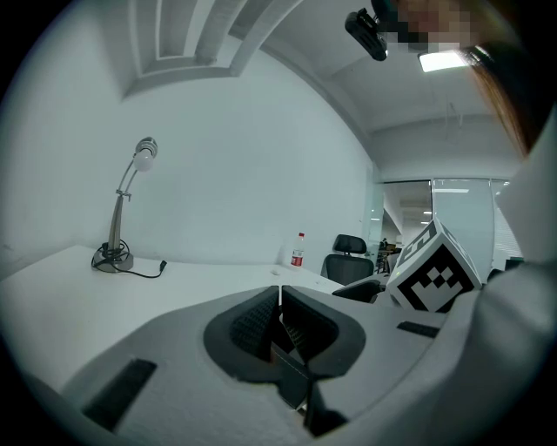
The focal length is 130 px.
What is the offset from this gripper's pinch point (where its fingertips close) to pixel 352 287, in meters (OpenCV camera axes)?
(0.113, 0.056, 0.079)

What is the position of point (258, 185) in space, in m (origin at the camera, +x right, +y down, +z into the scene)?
(-0.116, -0.201, 0.704)

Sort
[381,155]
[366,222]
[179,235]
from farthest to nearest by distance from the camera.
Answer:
[381,155] > [366,222] > [179,235]

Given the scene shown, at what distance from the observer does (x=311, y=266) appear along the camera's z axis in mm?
1019

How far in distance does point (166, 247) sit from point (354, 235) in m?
1.73

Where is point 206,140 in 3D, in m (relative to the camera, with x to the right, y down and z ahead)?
(-0.351, -0.397, 0.530)

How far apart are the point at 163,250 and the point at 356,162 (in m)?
1.96

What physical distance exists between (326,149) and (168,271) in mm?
1355

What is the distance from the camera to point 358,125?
1847mm

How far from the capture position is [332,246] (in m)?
1.18

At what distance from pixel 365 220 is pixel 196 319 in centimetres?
202.8

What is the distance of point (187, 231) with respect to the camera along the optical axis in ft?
1.70

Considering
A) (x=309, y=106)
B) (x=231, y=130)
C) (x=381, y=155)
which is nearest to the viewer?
(x=231, y=130)

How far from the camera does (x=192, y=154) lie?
1.651 feet

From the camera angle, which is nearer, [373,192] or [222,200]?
[222,200]

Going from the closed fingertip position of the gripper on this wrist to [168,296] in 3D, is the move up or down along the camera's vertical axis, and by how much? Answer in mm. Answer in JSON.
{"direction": "down", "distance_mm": 147}

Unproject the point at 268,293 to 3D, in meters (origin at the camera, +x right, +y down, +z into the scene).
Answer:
(-0.008, 0.055, 0.094)

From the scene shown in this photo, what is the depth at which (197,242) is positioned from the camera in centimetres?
54.5

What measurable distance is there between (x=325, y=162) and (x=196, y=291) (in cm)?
121.5

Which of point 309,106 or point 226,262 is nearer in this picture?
point 226,262

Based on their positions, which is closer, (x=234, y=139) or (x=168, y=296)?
(x=168, y=296)

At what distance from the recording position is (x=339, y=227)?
123.0 centimetres

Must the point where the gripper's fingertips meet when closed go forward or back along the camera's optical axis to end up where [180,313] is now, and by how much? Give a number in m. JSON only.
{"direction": "back", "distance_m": 0.055}

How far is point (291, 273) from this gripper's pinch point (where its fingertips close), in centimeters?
62.7

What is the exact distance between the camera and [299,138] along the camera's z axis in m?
0.86

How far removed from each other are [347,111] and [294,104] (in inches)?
62.55

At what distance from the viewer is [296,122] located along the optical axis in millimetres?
834
